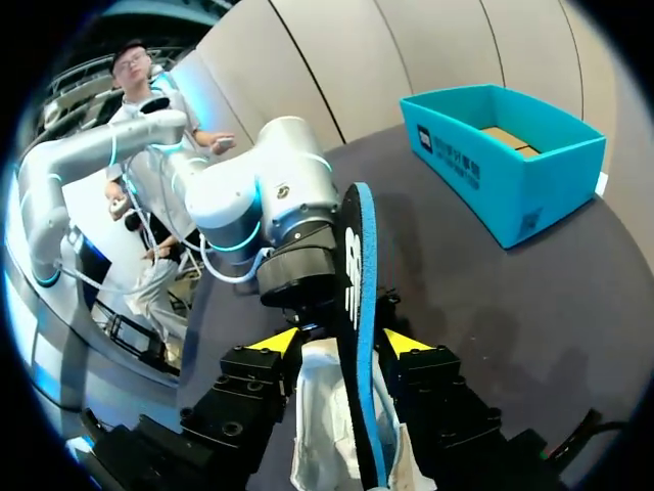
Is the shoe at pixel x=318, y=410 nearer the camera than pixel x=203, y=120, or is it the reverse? The shoe at pixel x=318, y=410.
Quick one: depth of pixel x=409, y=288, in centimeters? 26.9 cm.
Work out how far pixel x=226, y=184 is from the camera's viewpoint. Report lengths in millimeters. 236 mm.
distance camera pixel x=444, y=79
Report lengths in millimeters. 1065 mm.
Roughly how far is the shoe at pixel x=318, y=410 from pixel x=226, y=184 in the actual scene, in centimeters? 27.1 cm.
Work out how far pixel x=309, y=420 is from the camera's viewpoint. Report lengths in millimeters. 136 mm.
